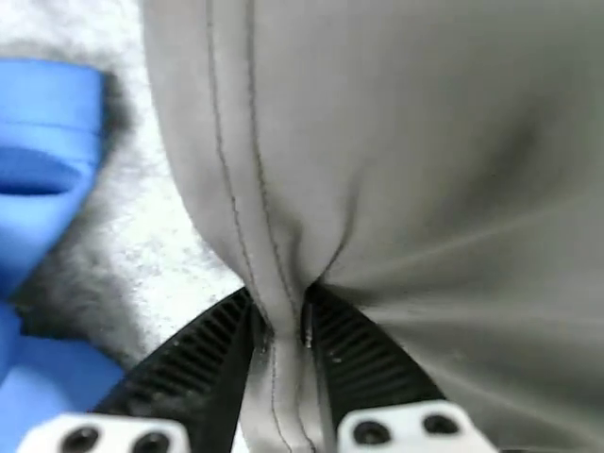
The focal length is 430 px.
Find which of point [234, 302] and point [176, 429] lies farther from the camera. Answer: point [234, 302]
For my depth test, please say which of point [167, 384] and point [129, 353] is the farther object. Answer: point [129, 353]
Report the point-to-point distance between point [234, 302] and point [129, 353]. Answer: about 3.9 centimetres
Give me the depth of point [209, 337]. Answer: about 10.1 centimetres
